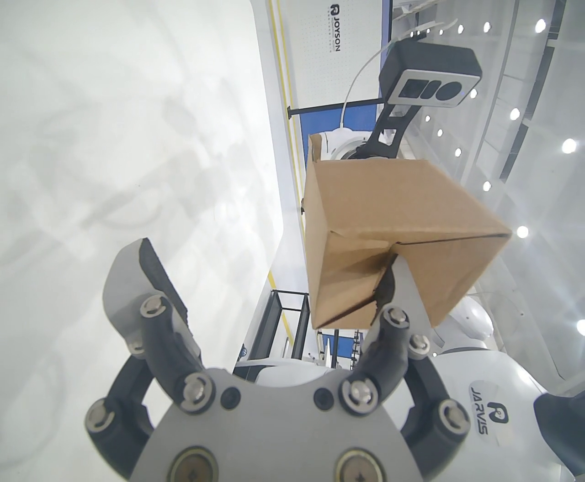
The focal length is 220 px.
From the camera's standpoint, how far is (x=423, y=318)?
8.4cm

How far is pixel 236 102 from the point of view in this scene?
1.282 feet

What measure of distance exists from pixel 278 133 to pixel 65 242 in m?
2.71

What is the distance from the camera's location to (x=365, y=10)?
1.93 m

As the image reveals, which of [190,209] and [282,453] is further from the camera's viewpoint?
[190,209]

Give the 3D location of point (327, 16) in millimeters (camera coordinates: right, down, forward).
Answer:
(482, -2309, 2057)

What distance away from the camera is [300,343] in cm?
203.6

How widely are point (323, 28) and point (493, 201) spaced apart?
4543 millimetres

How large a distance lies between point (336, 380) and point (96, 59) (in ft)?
0.89

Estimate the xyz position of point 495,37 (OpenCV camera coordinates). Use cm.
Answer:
(417.6, -401.3, 359.4)

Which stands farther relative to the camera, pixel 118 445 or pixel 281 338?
pixel 281 338

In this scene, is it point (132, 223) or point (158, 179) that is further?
point (158, 179)

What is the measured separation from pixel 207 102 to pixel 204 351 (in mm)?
377

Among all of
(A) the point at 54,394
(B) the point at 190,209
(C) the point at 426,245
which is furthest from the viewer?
(B) the point at 190,209

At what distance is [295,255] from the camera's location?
3.37m

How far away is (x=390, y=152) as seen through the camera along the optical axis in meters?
0.24

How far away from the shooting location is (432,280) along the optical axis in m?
0.11

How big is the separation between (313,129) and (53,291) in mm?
3178

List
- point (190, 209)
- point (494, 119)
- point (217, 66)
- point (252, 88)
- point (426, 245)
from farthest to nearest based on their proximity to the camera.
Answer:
point (494, 119) > point (252, 88) > point (217, 66) > point (190, 209) > point (426, 245)

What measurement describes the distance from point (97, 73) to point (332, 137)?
0.871ft

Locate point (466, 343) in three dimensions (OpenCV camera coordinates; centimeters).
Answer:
(42.4, 22.5, 47.1)

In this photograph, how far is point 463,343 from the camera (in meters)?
0.47

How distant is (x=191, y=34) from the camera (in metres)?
0.26
